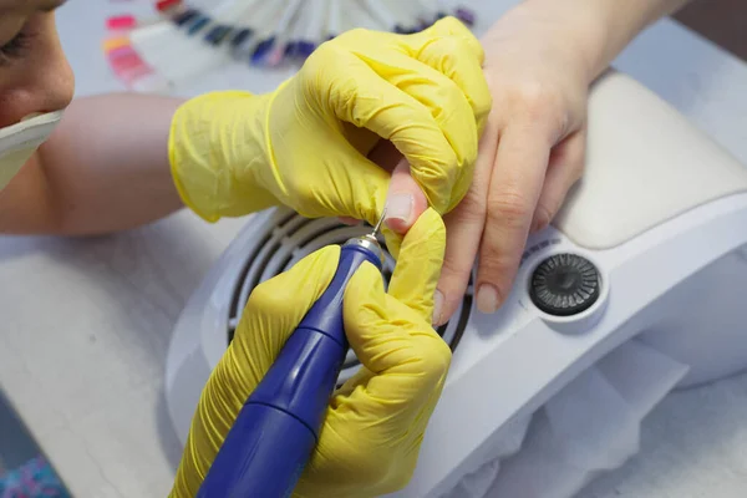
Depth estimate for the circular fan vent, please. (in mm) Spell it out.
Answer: Five hundred thirty-two millimetres
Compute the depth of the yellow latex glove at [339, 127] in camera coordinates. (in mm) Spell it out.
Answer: Four hundred ninety-three millimetres
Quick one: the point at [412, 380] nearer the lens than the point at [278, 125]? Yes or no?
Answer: Yes
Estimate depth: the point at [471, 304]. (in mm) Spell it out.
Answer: Five hundred four millimetres
